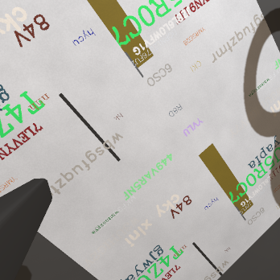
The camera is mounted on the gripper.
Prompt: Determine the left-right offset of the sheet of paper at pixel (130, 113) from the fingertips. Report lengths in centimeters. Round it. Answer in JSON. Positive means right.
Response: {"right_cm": -2}

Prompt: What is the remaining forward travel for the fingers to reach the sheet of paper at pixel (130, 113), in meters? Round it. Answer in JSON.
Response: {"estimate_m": 0.06}

